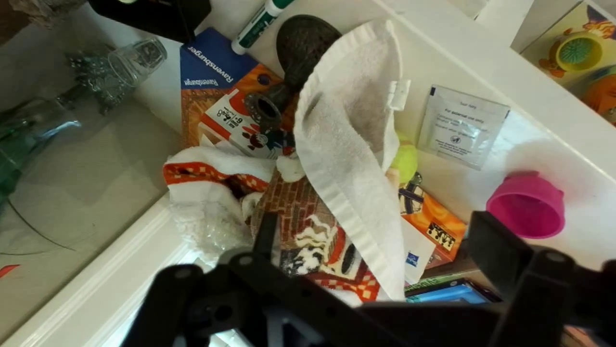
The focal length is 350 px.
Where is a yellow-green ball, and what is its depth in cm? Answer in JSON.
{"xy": [405, 159], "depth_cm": 32.6}
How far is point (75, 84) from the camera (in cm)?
56.5
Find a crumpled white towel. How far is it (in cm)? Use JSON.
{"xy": [341, 121], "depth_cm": 28.3}
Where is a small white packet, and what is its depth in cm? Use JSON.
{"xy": [462, 126], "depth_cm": 31.3}
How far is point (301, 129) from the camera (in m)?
0.280
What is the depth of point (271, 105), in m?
0.297
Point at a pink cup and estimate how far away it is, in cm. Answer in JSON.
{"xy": [527, 205], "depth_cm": 31.9}
